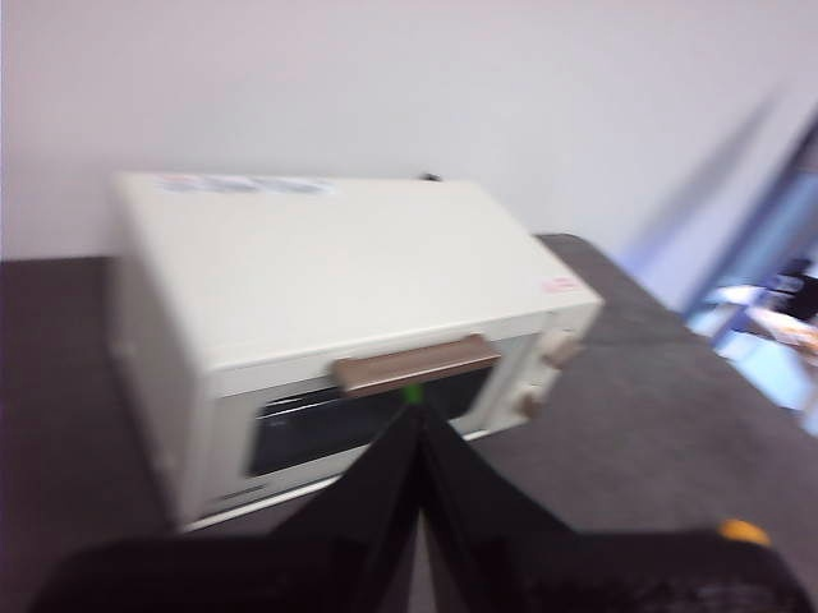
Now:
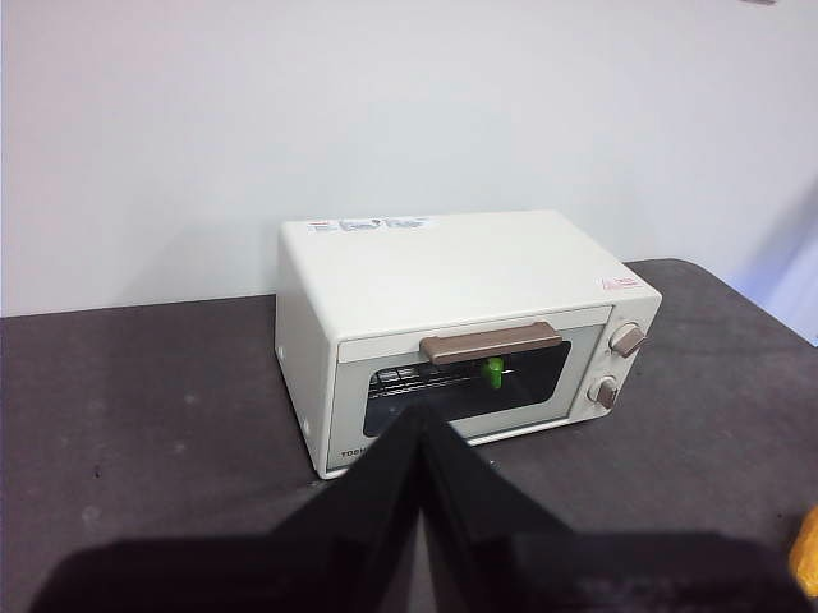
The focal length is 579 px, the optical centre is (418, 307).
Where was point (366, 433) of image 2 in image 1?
[250, 473]
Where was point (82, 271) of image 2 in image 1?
out of view
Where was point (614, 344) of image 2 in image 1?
[545, 353]
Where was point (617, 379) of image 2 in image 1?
[543, 389]
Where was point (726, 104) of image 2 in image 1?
[642, 77]
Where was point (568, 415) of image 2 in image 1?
[487, 427]
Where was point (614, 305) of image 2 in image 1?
[551, 313]
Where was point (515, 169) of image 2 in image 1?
[425, 126]
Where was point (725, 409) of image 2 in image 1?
[628, 406]
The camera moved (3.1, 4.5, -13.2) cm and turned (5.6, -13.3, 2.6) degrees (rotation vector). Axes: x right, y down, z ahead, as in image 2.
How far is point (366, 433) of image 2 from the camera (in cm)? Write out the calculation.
In image 1: (250, 473)
Lens distortion: small
With the camera's turn undone = (250, 473) rotated by (-5.6, 13.3, -2.6) degrees = (395, 533)
Parallax in y = 533 - 433 = 100 px
Pixels from centre = 533 - 307 = 226 px
Depth = (focal length * move down - pixels from centre * move ahead) / parallax = (579 * 4.5 - 226 * (-13.2)) / 100 = (2605.5 - (-2983.2)) / 100 = 5588.7 / 100 = 55.9 cm
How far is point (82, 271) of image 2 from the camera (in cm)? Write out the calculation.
In image 1: out of view, so can't triangulate
Depth: about 75.5 cm
